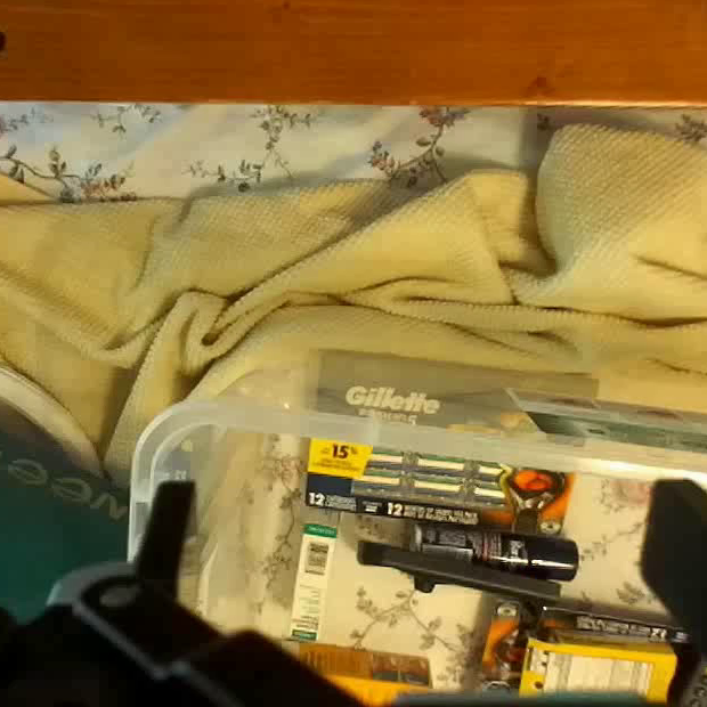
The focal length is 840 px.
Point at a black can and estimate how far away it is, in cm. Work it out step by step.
Location: (534, 555)
Edges: (412, 539), (578, 561)
Size in pixels = sqrt((578 - 412)^2 + (561 - 539)^2) = 167 px
Physical size ≈ 12.9 cm
Depth = focal length * physical size / size in pixels = 840 * 12.9 / 167 = 64.9 cm
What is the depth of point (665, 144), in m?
0.52
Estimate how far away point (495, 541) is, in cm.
65.6
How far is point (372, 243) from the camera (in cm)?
55.7
